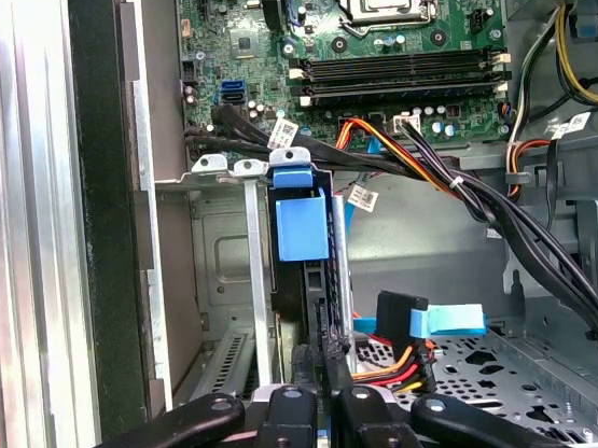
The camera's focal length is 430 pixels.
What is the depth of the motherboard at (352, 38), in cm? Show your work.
Real size ~ 24.3 cm
Opposite edges: (181, 38), (503, 38)
Apparent size = 503 - 181 = 322 px
Depth = focal length * real size / apparent size = 430 * 24.3 / 322 = 32.5 cm
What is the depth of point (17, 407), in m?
0.34
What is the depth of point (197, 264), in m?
0.33
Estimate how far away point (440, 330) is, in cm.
19.1
